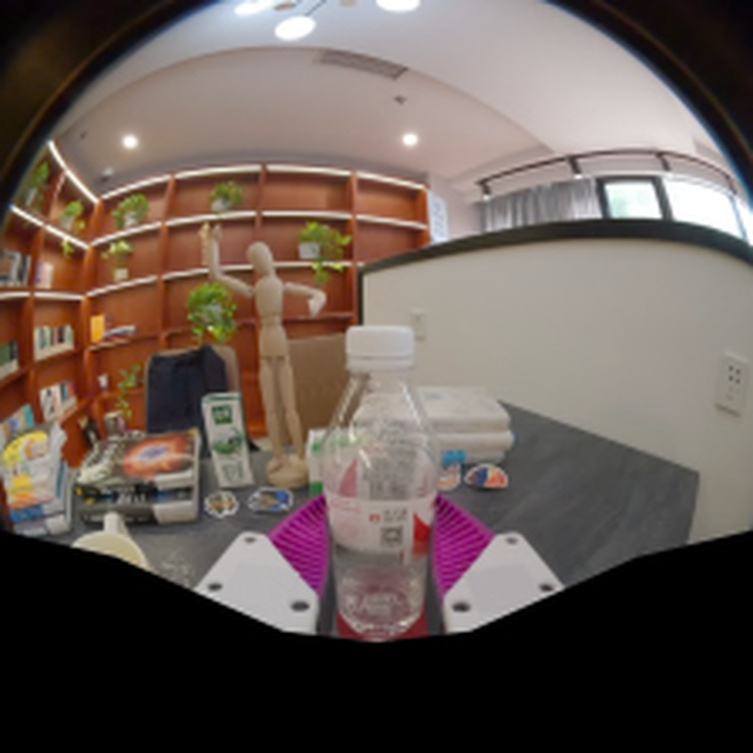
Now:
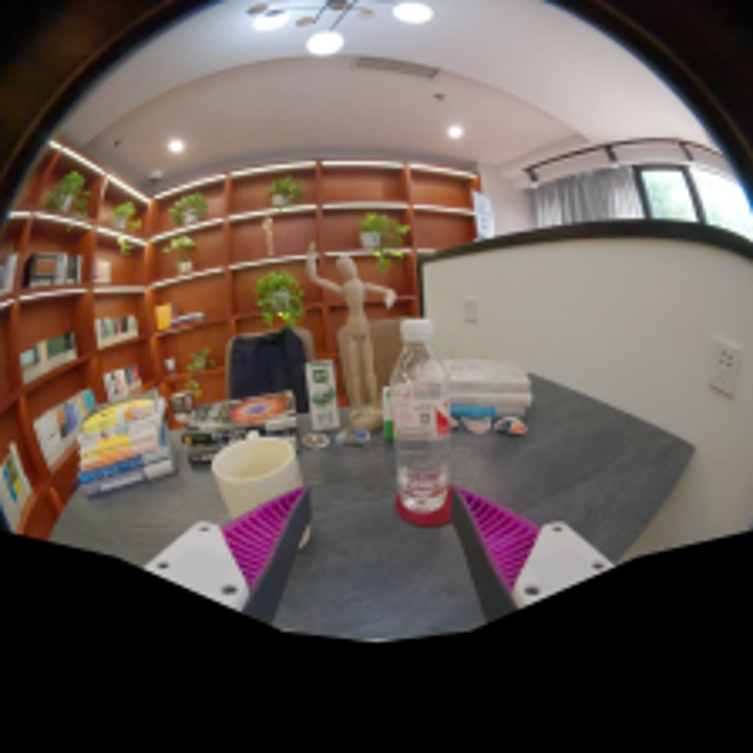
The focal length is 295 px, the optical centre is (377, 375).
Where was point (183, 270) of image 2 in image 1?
[118, 278]
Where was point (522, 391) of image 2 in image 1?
[500, 429]
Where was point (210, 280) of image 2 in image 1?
[143, 290]
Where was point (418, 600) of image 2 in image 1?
out of view
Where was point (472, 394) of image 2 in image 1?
[433, 436]
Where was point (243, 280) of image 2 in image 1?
[176, 291]
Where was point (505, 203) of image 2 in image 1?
[454, 216]
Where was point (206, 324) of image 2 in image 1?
[138, 338]
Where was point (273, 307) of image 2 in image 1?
[204, 322]
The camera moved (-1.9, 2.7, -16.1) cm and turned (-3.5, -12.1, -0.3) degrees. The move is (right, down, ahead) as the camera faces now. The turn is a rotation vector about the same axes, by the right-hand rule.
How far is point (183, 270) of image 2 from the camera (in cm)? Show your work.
In image 1: (118, 278)
Lens distortion: too large to triangulate
Depth by eye ≈ 198.7 cm
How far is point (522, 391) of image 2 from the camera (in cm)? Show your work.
In image 1: (500, 429)
Lens distortion: too large to triangulate
Depth by eye ≈ 52.9 cm
